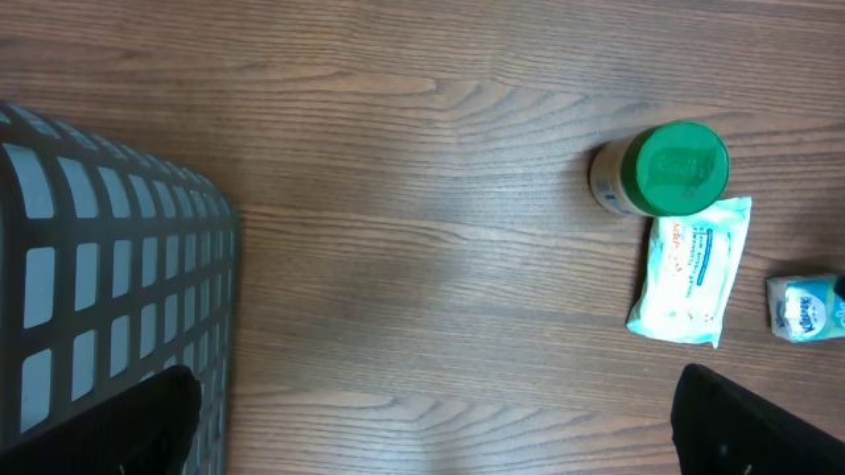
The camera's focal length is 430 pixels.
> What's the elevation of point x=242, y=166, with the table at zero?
Its height is 0.0 centimetres.
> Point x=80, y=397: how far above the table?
Its height is 21.5 centimetres.
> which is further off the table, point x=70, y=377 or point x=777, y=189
Point x=70, y=377 is higher.
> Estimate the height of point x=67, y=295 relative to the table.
Its height is 22.4 centimetres.
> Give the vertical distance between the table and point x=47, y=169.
Its height is 22.9 centimetres.
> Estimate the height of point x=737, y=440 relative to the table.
Its height is 30.8 centimetres.
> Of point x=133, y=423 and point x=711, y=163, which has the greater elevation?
It's point x=133, y=423.
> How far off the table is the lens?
It's 38.0 centimetres up.
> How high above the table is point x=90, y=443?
Its height is 31.7 centimetres.
